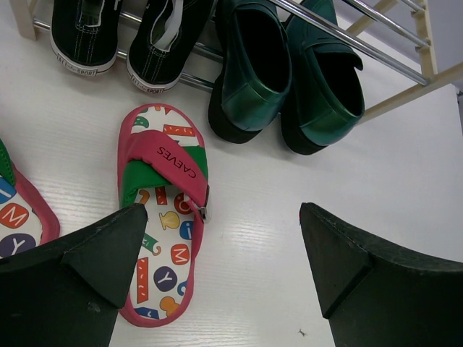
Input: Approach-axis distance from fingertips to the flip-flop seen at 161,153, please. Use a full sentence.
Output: In the pointing direction, the distance still to close between the jaws and the flip-flop seen at 161,153 is 11 centimeters.
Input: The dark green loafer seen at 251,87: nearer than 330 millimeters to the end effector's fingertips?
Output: yep
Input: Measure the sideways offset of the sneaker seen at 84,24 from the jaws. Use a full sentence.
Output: Measured left/right from the fingertips, the sneaker seen at 84,24 sits 14 centimeters left.
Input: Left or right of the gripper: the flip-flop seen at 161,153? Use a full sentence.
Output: Relative to the end effector, the flip-flop seen at 161,153 falls on the left.
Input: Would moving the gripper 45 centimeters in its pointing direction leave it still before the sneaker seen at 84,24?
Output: nope
